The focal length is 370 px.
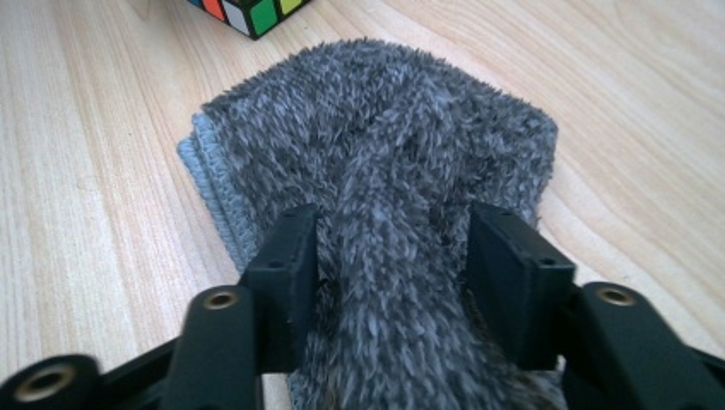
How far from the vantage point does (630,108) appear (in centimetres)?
17.0

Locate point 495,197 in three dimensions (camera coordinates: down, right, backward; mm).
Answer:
(-2, 37, -103)

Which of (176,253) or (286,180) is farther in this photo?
(176,253)

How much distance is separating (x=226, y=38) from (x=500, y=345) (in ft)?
0.62

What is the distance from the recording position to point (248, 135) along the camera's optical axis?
0.322ft

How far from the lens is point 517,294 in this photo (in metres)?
0.07

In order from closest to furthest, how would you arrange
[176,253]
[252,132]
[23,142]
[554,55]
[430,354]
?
[430,354] < [252,132] < [176,253] < [23,142] < [554,55]

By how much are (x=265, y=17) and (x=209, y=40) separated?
0.03m

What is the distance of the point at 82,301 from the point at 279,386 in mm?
79

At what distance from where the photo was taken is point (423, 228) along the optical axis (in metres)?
0.08

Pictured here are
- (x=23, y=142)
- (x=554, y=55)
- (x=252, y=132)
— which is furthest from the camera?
(x=554, y=55)

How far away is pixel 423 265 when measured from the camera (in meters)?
0.07

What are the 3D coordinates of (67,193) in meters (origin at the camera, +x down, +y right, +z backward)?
(-0.004, -0.116, -0.146)

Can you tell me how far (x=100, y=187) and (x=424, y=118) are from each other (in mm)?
132

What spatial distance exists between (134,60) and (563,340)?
21.0 centimetres

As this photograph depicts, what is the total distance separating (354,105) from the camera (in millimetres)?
101

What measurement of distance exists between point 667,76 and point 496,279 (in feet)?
0.58

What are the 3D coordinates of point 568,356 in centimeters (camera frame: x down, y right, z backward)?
(2.7, 3.7, -6.6)

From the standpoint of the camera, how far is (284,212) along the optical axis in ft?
0.29

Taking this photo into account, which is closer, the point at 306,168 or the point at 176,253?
the point at 306,168

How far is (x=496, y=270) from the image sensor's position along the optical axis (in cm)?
7.8

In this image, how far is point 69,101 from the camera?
0.17 meters

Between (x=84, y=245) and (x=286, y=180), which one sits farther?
(x=84, y=245)
